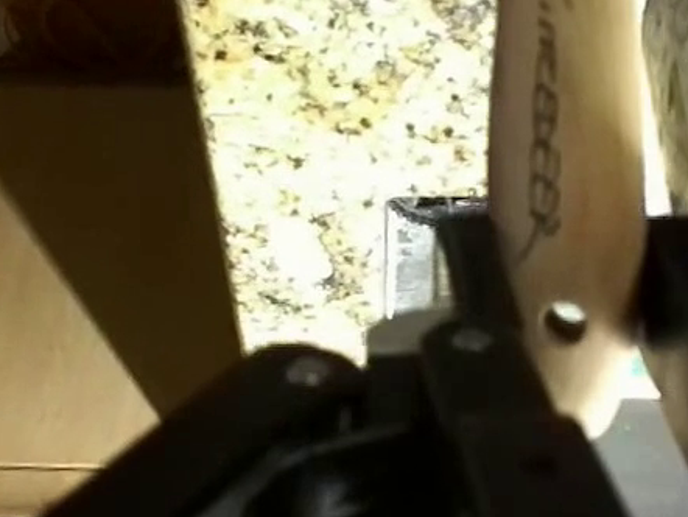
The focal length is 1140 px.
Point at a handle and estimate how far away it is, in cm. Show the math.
Location: (568, 87)
Endpoints: (497, 26), (637, 28)
Size in the image = sqrt((637 - 497)^2 + (28 - 26)^2) = 140 px
Actual size ≈ 2.0 cm
Distance = focal length * actual size / size in the image = 1140 * 2.0 / 140 = 16.3 cm
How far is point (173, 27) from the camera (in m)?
1.734
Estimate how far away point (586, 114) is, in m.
0.162
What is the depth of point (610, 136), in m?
0.162
